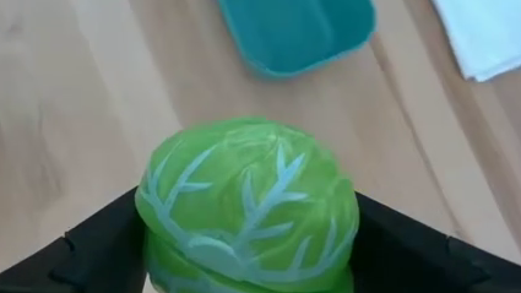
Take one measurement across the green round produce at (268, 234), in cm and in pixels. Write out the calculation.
Actual size ≈ 4.7 cm
Opposite edges: (146, 257), (358, 218)
Size in the image = √((358 − 146)² + (257 − 218)²) = 216 px
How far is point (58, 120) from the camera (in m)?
0.335
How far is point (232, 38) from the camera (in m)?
0.353
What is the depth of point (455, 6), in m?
0.362
